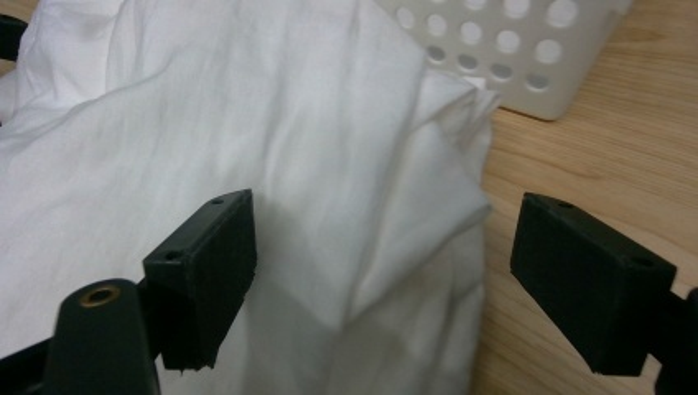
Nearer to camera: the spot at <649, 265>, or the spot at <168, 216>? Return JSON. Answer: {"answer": "spot at <649, 265>"}
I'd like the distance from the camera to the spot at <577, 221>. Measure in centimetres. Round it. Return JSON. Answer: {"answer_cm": 8}
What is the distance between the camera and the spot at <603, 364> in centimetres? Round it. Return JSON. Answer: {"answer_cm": 6}
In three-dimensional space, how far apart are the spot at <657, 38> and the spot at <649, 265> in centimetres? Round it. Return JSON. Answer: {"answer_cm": 18}
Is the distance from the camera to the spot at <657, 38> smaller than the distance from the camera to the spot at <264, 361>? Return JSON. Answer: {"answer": false}
